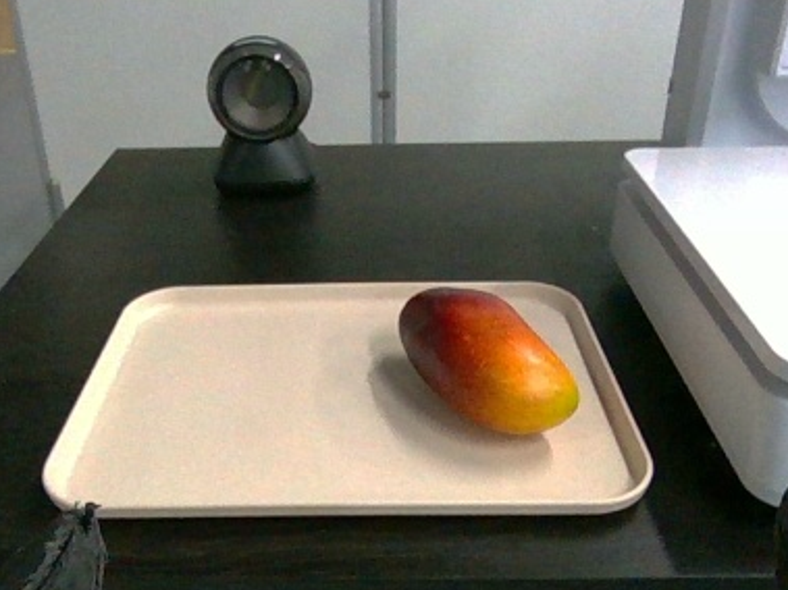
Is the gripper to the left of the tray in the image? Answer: no
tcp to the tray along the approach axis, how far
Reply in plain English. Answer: Ignoring sideways offset, the tray is ahead of the fingertips along the tool axis by 316 mm.
